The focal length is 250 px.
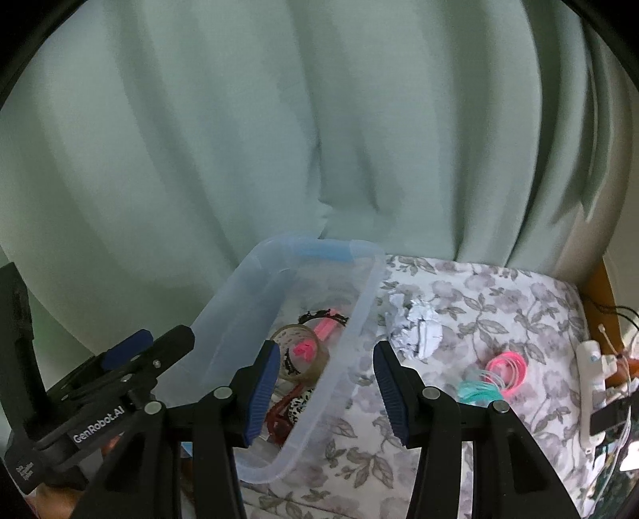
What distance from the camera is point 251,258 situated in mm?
350

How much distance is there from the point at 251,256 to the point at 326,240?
115 mm

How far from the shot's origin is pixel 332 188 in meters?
0.433

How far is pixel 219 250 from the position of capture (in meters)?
0.414

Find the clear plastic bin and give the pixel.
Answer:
[361,310]

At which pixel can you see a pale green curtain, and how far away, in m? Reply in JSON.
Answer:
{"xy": [279, 119], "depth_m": 0.311}

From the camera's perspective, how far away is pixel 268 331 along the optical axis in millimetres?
413

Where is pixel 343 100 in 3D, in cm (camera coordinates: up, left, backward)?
(24.8, -2.9, -27.1)

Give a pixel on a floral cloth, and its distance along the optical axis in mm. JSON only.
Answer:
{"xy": [499, 307], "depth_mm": 346}

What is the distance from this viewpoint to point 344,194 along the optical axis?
1.418ft

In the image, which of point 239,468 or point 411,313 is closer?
point 239,468

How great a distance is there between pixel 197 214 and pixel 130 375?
33.3cm

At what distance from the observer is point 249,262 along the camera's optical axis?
348mm

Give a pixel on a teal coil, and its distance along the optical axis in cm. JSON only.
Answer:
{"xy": [477, 391], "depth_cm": 22.8}

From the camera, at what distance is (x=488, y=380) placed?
265 mm

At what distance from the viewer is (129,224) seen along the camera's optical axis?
25.9cm

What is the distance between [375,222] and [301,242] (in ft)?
0.548

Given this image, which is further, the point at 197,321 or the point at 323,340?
the point at 323,340

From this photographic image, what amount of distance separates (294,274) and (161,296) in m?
0.233

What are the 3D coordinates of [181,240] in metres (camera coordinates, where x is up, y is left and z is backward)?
(0.063, 0.227, -0.343)

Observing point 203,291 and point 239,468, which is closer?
point 239,468
